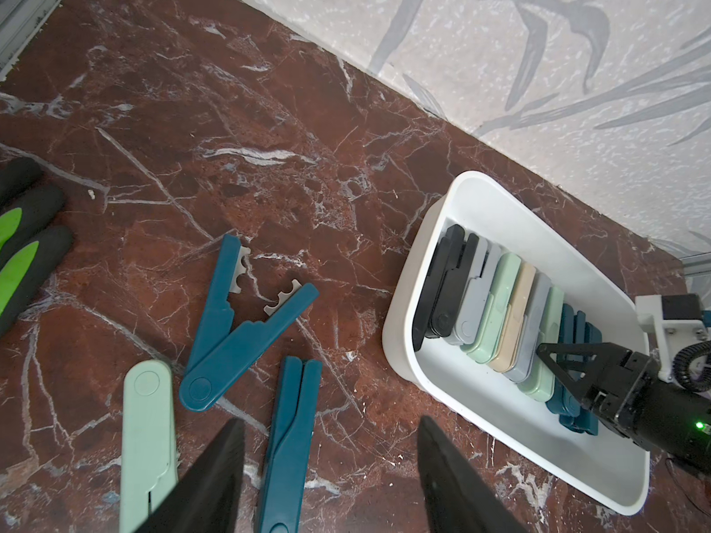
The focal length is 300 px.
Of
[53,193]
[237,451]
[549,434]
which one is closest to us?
[237,451]

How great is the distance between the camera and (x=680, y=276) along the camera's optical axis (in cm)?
69.3

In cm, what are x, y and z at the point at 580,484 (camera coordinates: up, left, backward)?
(-20.3, -22.1, -31.8)

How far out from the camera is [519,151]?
21.54 inches

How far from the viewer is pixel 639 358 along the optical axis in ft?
1.01

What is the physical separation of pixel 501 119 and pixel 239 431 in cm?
55.8

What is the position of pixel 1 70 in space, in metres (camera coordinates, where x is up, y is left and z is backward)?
(0.160, 0.308, -0.232)

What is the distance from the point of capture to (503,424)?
383mm

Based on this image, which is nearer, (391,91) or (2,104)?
(2,104)

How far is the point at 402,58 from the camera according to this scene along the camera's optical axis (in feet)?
1.43

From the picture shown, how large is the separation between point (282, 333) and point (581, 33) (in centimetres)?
48.4

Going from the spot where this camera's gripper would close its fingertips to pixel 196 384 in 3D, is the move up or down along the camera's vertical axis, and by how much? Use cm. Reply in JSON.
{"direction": "down", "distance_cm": 3.7}

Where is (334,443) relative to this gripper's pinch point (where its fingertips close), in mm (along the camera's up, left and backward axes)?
(-110, 13, -194)

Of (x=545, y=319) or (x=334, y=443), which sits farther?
(x=545, y=319)

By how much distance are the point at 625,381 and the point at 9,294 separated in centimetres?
51.7

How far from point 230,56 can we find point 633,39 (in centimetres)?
47.8

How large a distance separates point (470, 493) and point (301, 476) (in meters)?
0.23

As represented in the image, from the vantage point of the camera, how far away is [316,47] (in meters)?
0.40

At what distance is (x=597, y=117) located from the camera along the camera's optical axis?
47.7 centimetres

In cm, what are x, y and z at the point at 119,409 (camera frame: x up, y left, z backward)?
(-10.5, 18.6, -21.9)

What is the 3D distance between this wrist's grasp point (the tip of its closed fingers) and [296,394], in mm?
180

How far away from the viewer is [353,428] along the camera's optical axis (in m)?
0.30

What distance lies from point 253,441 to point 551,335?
0.38 m

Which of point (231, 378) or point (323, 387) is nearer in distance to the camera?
point (231, 378)

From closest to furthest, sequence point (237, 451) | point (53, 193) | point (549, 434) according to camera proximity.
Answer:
point (237, 451) < point (53, 193) < point (549, 434)

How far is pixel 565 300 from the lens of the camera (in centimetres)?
47.2

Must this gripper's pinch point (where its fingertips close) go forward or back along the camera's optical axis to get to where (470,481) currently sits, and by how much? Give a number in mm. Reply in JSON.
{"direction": "back", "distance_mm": 25}
